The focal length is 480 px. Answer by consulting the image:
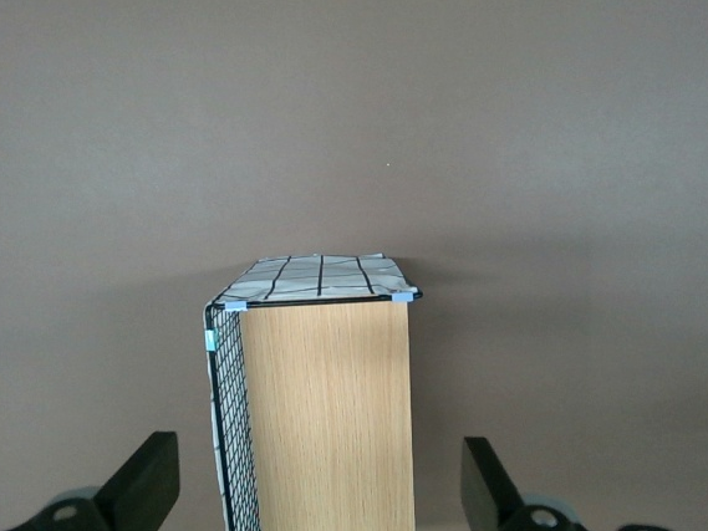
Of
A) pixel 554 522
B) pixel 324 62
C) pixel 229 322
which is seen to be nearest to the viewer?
pixel 554 522

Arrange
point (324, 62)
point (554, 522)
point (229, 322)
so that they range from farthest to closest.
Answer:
point (324, 62), point (229, 322), point (554, 522)

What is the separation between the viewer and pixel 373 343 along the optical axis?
1.273ft

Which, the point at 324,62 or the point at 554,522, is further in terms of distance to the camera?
the point at 324,62

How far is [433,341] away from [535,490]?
244 mm

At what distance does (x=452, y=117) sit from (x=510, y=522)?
20.01 inches

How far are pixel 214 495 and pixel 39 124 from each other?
0.478 metres

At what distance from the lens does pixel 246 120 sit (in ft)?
1.771

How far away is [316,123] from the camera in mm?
543

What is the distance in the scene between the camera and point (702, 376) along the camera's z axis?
0.594 meters

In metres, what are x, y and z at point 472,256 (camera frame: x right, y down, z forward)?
(0.138, -0.010, 0.568)

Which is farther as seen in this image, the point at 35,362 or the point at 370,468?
the point at 35,362

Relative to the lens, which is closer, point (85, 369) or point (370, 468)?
point (370, 468)

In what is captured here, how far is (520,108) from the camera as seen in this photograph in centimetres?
54.8

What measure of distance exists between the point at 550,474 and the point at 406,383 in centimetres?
33.2

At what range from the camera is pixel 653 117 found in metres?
0.555

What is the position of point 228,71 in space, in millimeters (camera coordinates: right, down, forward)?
(-138, -212, 533)

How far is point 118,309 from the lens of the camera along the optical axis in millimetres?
559

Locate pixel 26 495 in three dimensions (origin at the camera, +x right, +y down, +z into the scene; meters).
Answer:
(-0.407, 0.286, 0.584)

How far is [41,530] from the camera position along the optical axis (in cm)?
9.0

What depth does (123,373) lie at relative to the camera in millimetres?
568

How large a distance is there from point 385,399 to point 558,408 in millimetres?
302

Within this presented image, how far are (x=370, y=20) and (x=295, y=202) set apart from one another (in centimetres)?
21.3
